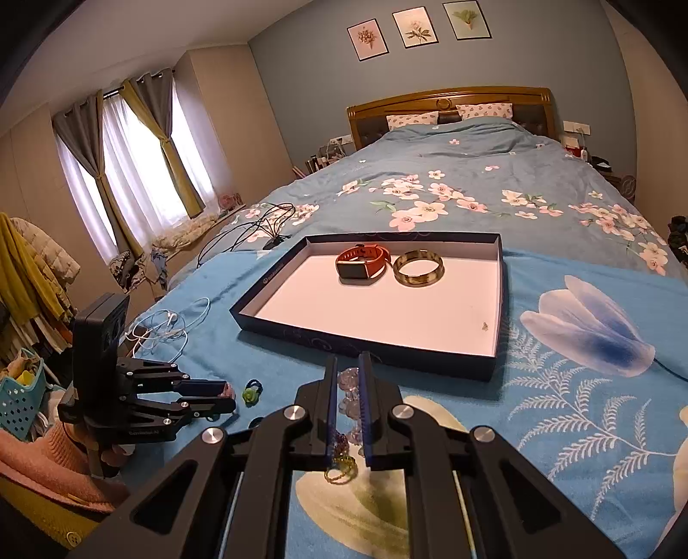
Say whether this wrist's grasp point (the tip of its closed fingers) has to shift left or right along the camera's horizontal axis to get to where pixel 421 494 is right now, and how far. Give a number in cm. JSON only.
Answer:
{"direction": "right", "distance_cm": 1.6}

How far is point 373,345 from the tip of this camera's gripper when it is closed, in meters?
0.085

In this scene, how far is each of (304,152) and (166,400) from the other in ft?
9.734

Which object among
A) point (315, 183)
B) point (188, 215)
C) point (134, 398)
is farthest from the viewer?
point (188, 215)

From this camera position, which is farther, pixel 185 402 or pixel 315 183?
pixel 315 183

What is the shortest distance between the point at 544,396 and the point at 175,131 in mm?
3152

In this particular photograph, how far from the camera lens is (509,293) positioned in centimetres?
24.1

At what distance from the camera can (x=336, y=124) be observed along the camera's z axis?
2230 millimetres

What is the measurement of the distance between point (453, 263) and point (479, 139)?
152.5 centimetres

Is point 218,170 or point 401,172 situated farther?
point 218,170

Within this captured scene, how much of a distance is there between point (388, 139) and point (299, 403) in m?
2.017

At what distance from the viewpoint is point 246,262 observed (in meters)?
0.497

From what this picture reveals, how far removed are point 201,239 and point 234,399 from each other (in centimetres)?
224.2

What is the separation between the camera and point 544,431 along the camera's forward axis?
5.08 inches

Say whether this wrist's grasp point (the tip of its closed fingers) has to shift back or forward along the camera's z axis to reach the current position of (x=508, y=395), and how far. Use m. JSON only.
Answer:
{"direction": "forward", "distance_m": 0.034}

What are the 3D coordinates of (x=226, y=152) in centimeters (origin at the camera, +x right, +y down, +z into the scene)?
(-117.4, -144.3, 213.0)

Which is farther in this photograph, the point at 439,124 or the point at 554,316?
the point at 439,124

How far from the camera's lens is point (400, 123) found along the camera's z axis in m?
1.754

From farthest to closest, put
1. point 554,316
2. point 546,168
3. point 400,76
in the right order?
1. point 400,76
2. point 546,168
3. point 554,316

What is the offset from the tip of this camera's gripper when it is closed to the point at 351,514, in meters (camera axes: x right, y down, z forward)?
(0.003, 0.106, 0.001)

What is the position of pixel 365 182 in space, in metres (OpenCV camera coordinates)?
(0.071, -0.409, 0.873)

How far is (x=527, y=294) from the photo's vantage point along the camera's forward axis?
23.1 cm

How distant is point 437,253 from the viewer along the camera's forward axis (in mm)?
326

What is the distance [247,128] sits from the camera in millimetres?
2219

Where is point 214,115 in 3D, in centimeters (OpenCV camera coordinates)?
(-127.9, -178.4, 187.8)

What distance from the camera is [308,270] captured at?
15.57 inches

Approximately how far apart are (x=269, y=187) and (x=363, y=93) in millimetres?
1418
